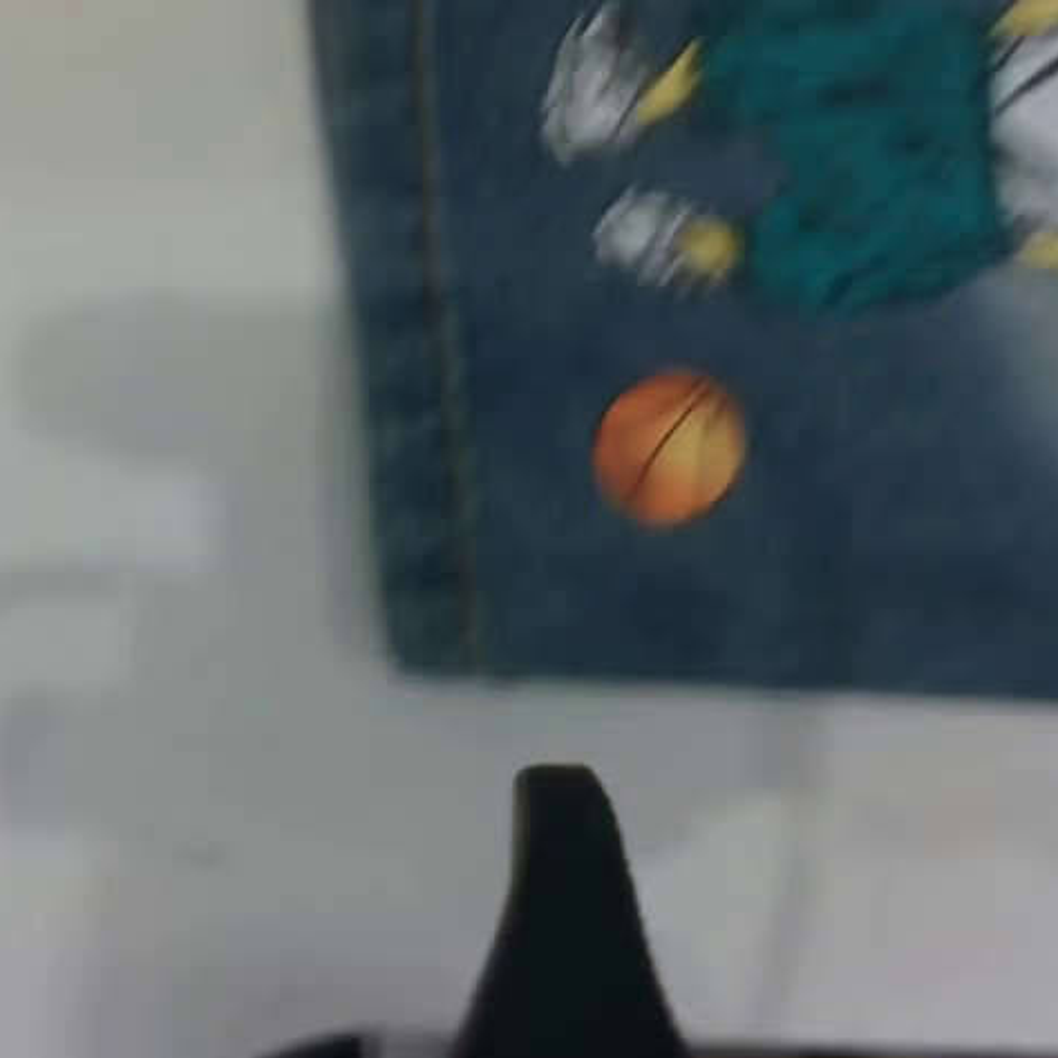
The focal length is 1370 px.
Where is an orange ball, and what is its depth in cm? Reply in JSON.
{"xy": [672, 441], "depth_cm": 25.6}
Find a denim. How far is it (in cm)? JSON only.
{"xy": [880, 549], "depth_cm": 26.3}
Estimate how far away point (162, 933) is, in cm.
24.9
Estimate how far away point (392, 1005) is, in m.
0.26
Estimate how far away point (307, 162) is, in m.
0.25
